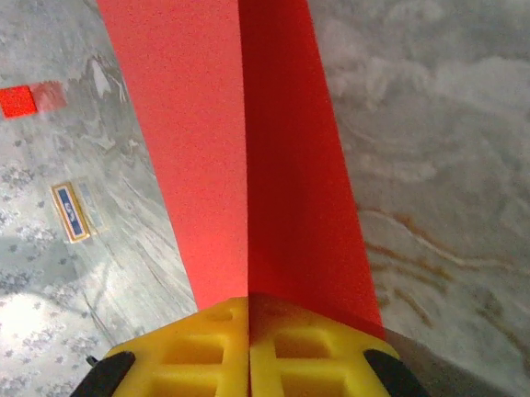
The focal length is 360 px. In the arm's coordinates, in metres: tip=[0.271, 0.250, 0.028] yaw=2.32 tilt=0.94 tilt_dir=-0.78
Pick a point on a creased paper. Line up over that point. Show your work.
Creased paper: at (226, 94)
Where the gripper would land: (286, 290)
Error right in the image ≈ -0.022 m
Error up in the image ≈ 0.052 m
Image right, in the arm's axes = (cos(yaw), sin(yaw)) = (cos(2.32), sin(2.32)) = (-0.681, 0.732)
Image up, in the arm's axes = (-sin(yaw), cos(yaw)) = (-0.732, -0.681)
Move = error right * image right + error up * image up = -0.022 * (-0.681, 0.732) + 0.052 * (-0.732, -0.681) = (-0.023, -0.052) m
New position = tip + move = (0.271, 0.250) + (-0.023, -0.052) = (0.248, 0.198) m
Length of the move = sqrt((-0.023)^2 + (-0.052)^2) = 0.057 m
Lined up before the move (within 0.02 m)? 0.057 >= 0.02, so no
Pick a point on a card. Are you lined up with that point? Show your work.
Card: at (71, 211)
Where the gripper would land: (286, 290)
Error right in the image ≈ -0.291 m
Error up in the image ≈ -0.113 m (measured in the arm's xy plane; from this camera angle, the point appears above the landing spot)
Image right, in the arm's axes = (cos(yaw), sin(yaw)) = (cos(2.32), sin(2.32)) = (-0.681, 0.732)
Image up, in the arm's axes = (-sin(yaw), cos(yaw)) = (-0.732, -0.681)
Move = error right * image right + error up * image up = -0.291 * (-0.681, 0.732) + (-0.113) * (-0.732, -0.681) = (0.281, -0.136) m
New position = tip + move = (0.271, 0.250) + (0.281, -0.136) = (0.552, 0.114) m
Length of the move = sqrt(0.281^2 + (-0.136)^2) = 0.312 m
Lined up (within 0.02 m)? 0.312 >= 0.02, so no
